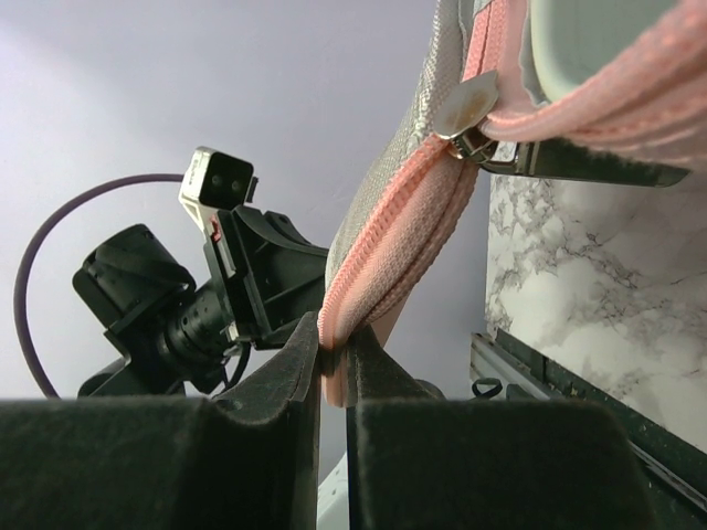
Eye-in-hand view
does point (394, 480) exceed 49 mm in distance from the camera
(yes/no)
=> no
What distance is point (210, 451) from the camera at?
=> 42 mm
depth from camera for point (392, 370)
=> 93 mm
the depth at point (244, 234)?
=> 295 mm
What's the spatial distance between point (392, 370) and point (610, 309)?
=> 240 mm
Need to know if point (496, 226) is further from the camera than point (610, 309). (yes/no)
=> yes
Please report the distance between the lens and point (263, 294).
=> 281 mm
